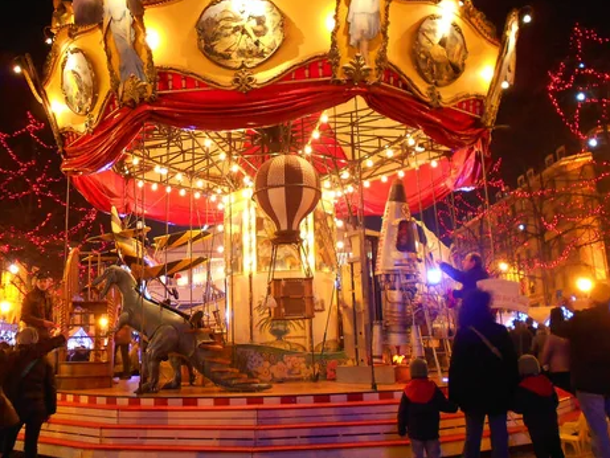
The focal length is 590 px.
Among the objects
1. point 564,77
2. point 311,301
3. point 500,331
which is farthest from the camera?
point 564,77

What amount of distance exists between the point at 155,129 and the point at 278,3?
4.60m

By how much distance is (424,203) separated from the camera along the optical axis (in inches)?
592

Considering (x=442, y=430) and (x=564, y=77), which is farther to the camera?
(x=564, y=77)

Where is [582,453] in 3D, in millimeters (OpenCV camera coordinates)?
(3047, 2466, 6685)

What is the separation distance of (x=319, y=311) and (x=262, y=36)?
558 centimetres

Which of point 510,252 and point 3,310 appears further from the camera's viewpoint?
point 510,252

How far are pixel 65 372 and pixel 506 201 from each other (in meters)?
28.0

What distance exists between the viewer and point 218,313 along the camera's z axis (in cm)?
1175

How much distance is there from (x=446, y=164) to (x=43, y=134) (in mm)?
23075

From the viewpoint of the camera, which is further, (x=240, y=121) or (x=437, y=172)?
(x=437, y=172)

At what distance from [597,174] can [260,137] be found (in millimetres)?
19760

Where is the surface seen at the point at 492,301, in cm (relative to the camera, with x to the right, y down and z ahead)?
(170, 65, 544)

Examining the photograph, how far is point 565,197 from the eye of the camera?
38.9 metres

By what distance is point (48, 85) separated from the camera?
31.0 ft

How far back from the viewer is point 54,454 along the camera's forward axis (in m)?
7.02

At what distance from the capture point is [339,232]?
64.6 feet

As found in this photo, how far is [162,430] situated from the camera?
22.1 ft

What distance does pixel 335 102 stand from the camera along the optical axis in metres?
8.13

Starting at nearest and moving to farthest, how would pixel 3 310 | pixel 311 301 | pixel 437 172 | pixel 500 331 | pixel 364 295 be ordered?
1. pixel 500 331
2. pixel 364 295
3. pixel 311 301
4. pixel 437 172
5. pixel 3 310

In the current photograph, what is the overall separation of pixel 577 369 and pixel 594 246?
35842 mm

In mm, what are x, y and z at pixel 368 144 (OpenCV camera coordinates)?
(1578, -2103, 14729)

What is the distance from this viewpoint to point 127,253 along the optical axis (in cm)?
1120
